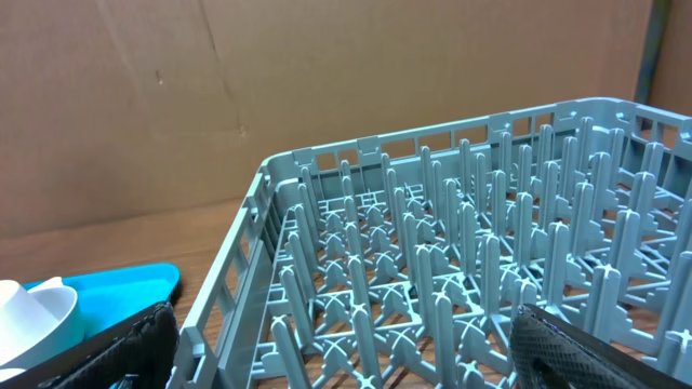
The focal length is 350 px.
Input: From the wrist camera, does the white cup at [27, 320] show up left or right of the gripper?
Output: left
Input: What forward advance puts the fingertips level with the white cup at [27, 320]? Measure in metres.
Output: 0.177
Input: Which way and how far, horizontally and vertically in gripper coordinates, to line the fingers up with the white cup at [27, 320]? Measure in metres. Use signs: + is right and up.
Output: (-0.301, -0.176)
